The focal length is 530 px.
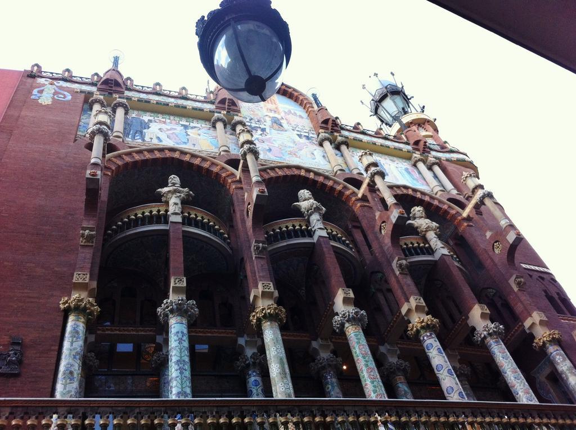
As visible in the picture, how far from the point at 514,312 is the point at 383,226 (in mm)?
4579

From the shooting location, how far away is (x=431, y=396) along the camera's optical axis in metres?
14.3

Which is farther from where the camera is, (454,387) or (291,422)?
(454,387)

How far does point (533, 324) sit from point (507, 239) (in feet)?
9.14

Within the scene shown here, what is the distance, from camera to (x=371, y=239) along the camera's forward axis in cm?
1512

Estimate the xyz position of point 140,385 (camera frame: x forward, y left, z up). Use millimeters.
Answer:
(12039, 3368, -3903)

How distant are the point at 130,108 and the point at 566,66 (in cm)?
1776

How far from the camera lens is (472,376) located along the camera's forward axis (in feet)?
51.1

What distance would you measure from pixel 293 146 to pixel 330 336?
8638 millimetres

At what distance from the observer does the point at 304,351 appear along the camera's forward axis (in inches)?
559

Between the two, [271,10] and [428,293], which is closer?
[271,10]

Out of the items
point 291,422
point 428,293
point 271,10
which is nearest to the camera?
point 271,10

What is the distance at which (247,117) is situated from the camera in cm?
2112

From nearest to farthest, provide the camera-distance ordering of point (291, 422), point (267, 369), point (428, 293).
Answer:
point (291, 422) → point (267, 369) → point (428, 293)

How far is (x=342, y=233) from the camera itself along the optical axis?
16.0 meters

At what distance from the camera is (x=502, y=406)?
29.1 ft

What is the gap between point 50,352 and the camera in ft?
31.2

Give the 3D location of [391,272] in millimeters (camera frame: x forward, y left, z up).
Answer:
(13773, -2719, -1503)

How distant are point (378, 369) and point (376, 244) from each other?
11.1ft

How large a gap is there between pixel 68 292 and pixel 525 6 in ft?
33.3

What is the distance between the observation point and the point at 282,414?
24.7 ft

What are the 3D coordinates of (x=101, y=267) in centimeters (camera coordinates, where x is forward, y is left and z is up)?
(1430, 507, -142)

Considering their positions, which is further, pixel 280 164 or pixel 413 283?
pixel 280 164
